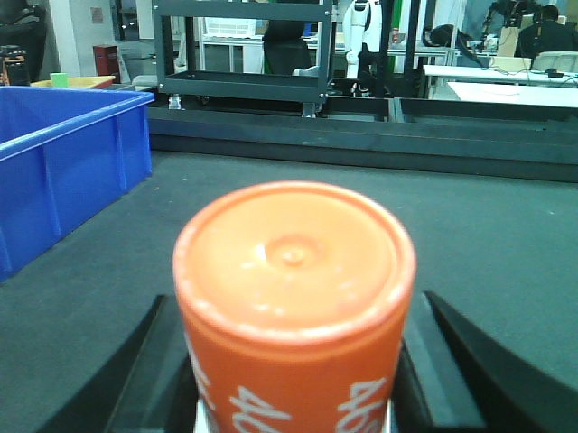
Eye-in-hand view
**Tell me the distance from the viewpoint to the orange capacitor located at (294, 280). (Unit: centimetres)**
~8.5 cm.

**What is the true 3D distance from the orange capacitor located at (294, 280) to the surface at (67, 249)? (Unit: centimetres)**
~66.9 cm.

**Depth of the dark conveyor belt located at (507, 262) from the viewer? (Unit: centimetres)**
~65.4 cm.

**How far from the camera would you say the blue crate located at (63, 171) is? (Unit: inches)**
~26.3 in.

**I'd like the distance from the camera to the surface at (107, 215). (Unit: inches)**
~30.5 in.

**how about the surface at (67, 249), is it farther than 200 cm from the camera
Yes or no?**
No.

